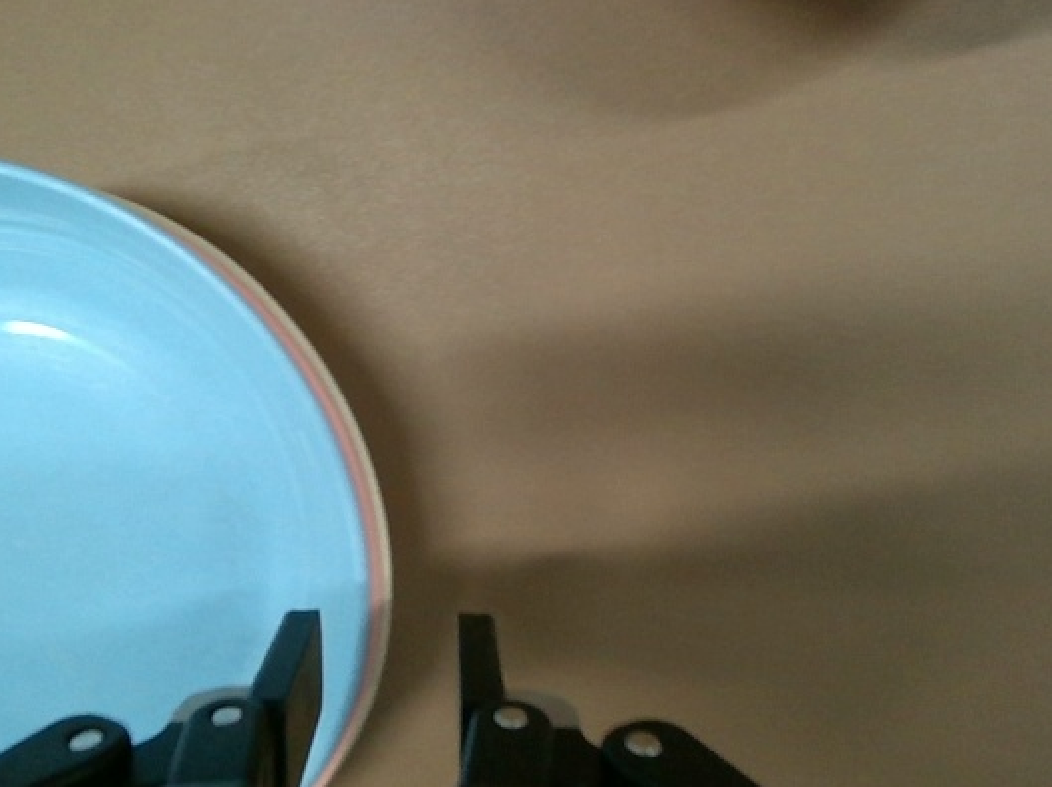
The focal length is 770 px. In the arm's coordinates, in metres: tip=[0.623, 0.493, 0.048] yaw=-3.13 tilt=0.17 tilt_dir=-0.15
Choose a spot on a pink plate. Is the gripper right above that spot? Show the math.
Pink plate: pixel (374, 559)
Where the gripper would land: (432, 579)
Gap right in the picture ≈ -0.009 m
Gap up in the picture ≈ 0.015 m
Picture right, in the arm's axes = (cos(yaw), sin(yaw)) = (cos(-3.13), sin(-3.13)) = (-1.000, -0.012)
Picture up, in the arm's axes = (-sin(yaw), cos(yaw)) = (0.012, -1.000)
Move = gap right × picture right + gap up × picture up = -0.009 × (-1.000, -0.012) + 0.015 × (0.012, -1.000) = (0.009, -0.015) m
New position = tip + move = (0.623, 0.493) + (0.009, -0.015) = (0.632, 0.478) m
Distance to move = √(0.009² + (-0.015)²) = 0.017 m
Lined up (within 0.02 m)? 0.017 < 0.02, so yes
